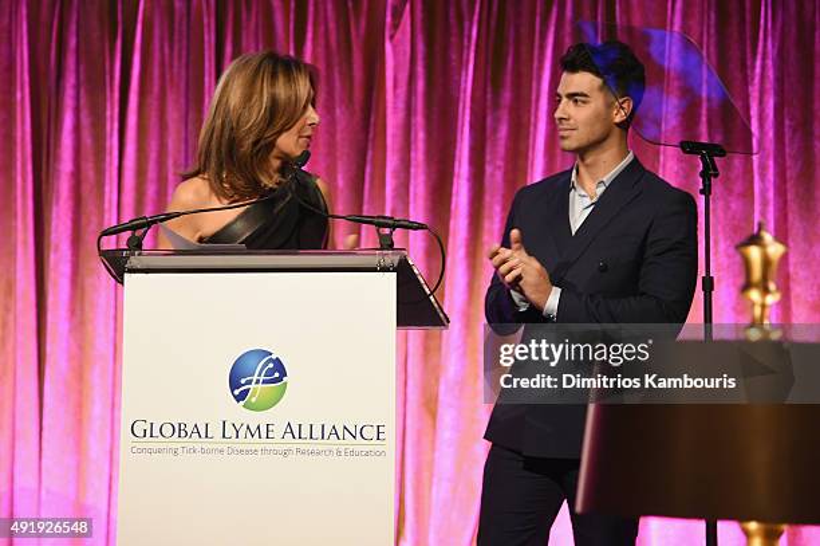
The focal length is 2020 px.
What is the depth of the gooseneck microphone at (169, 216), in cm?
356.4
